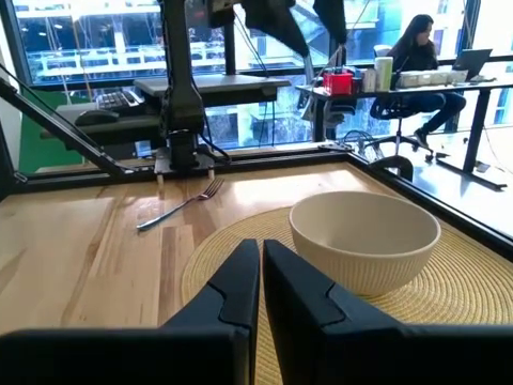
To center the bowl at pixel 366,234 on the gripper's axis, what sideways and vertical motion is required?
0.153 m right, then 0.139 m down.

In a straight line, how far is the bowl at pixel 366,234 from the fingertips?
About 0.348 m.

